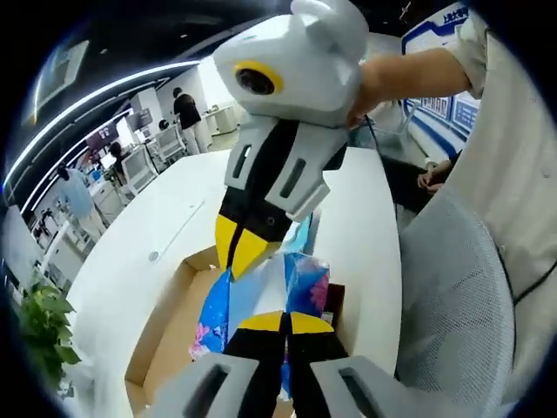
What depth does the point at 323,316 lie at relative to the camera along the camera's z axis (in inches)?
8.23

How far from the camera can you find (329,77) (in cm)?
6.1

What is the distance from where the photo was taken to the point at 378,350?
20.8cm

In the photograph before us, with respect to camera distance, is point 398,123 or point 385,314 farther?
point 398,123

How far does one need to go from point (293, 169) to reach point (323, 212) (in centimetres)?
34.5

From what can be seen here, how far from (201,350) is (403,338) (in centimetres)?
31.4

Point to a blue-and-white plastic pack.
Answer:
[260,300]

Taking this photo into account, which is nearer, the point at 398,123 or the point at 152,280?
the point at 152,280

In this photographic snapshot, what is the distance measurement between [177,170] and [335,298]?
101.3 centimetres

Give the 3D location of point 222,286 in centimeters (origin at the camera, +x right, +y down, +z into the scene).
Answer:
(-4.9, 4.5, 12.7)

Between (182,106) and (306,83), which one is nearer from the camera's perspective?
(306,83)

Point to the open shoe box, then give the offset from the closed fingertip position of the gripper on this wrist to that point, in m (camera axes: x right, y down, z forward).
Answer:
[173, 336], offset (-0.186, 0.132, 0.097)

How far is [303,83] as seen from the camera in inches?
2.56

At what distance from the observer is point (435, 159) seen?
1.79m

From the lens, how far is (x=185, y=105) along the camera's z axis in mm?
2278

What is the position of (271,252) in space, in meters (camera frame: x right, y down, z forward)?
(-0.011, 0.018, 0.128)

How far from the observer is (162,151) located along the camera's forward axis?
90.88 inches

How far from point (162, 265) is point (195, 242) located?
4.47 inches

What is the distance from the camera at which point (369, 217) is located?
408 millimetres
